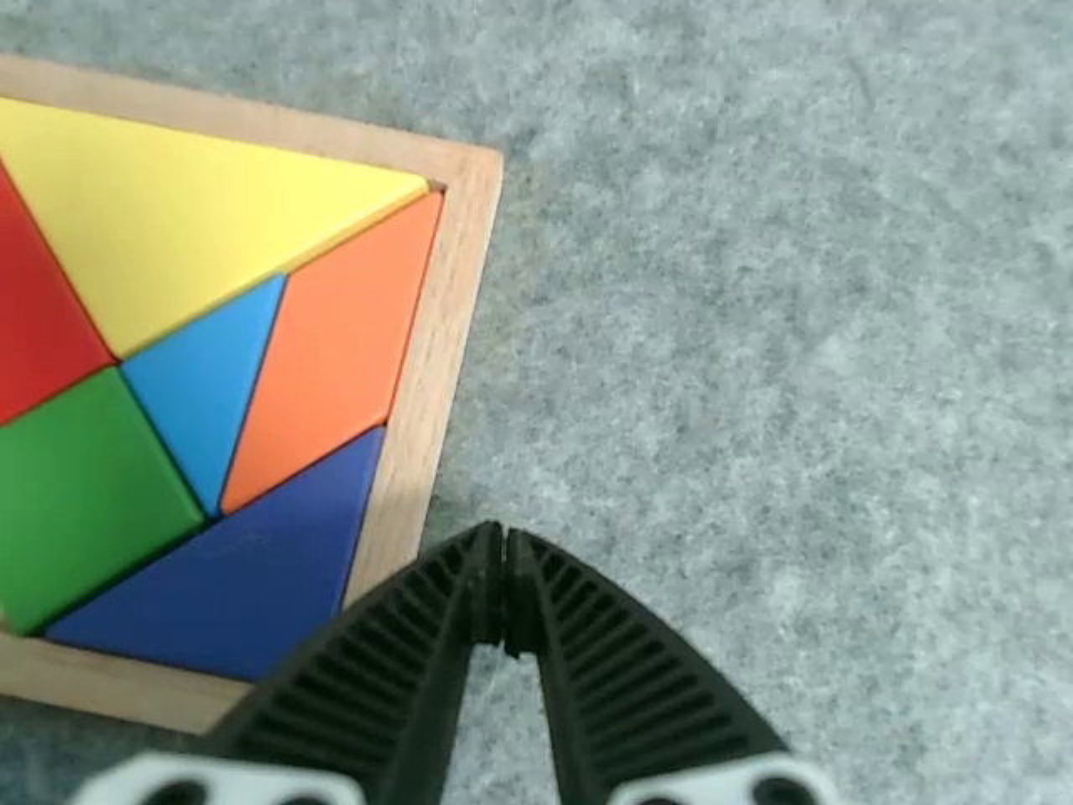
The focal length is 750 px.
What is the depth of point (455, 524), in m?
0.146
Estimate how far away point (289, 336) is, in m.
0.145
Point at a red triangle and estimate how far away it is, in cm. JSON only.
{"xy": [34, 336], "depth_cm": 14.1}
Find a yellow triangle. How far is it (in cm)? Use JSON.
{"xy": [186, 218], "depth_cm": 14.9}
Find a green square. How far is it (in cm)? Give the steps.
Pixel: (74, 502)
Opposite edges: (15, 419), (113, 580)
Apparent span = sqrt((113 - 15)^2 + (580 - 419)^2) = 188 px
True span: about 3.5 cm
Distance = focal length * true span / apparent span = 750 * 3.5 / 188 = 14.0 cm
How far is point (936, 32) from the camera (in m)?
0.182
